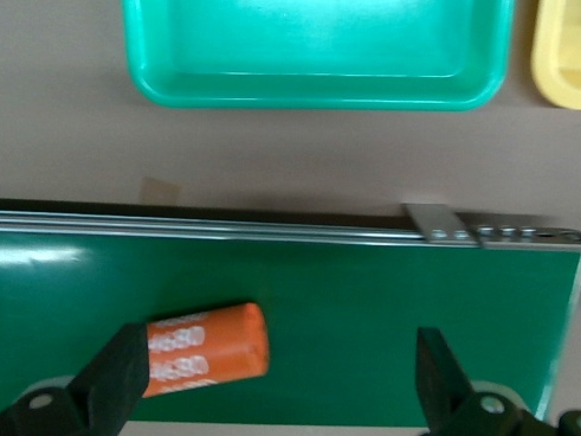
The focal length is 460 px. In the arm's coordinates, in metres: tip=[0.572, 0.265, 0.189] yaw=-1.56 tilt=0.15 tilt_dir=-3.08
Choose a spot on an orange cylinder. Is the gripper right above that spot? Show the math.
Orange cylinder: pixel (220, 346)
Spot straight below the gripper: (297, 182)
Gap right in the image ≈ -0.048 m
Gap up in the image ≈ -0.078 m
Image right, in the arm's axes = (cos(yaw), sin(yaw)) = (cos(-1.56), sin(-1.56)) = (0.011, -1.000)
Image up, in the arm's axes = (-sin(yaw), cos(yaw)) = (1.000, 0.011)
Move = gap right × image right + gap up × image up = -0.048 × (0.011, -1.000) + (-0.078) × (1.000, 0.011) = (-0.079, 0.047) m
Goal = tip + move = (0.572, 0.265) + (-0.079, 0.047) = (0.493, 0.312) m
Distance to move = √((-0.079)² + 0.047²) = 0.092 m
Lined up (within 0.02 m)? 0.092 ≥ 0.02, so no
